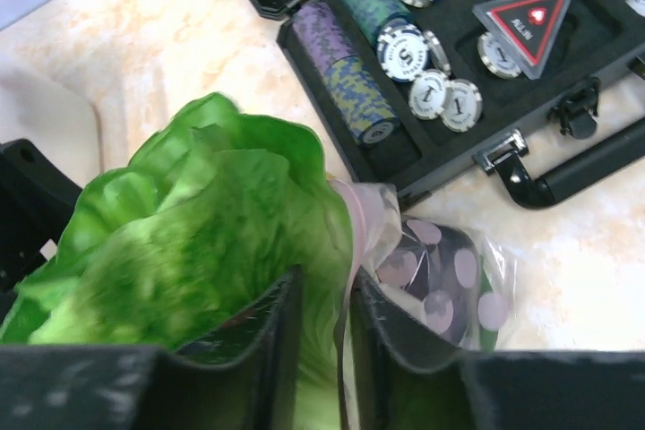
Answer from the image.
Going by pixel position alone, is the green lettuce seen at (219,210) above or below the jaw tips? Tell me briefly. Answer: In the photo, the green lettuce seen at (219,210) is above the jaw tips.
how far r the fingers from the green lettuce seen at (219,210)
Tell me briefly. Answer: The green lettuce seen at (219,210) lies roughly 5.1 cm from the fingertips.
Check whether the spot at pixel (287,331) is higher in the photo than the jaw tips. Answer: No.
